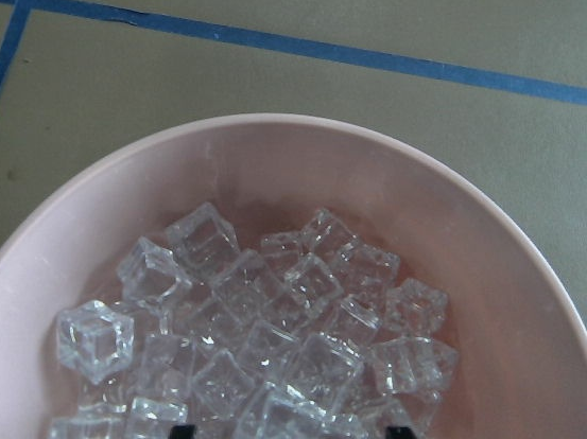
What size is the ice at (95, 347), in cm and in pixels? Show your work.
Physical size ≈ 3.2 cm
Opposite edges: (95, 300), (95, 384)
Size in the image = 384 - 300 = 84 px
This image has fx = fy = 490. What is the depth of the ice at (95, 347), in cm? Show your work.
Distance from the camera = focal length * physical size / size in the image = 490 * 3.2 / 84 = 18.7 cm
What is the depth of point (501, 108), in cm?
26.7
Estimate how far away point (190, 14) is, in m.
0.280
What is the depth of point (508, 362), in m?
0.176
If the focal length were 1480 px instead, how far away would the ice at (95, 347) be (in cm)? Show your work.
Distance from the camera = focal length * physical size / size in the image = 1480 * 3.2 / 84 = 56.4 cm
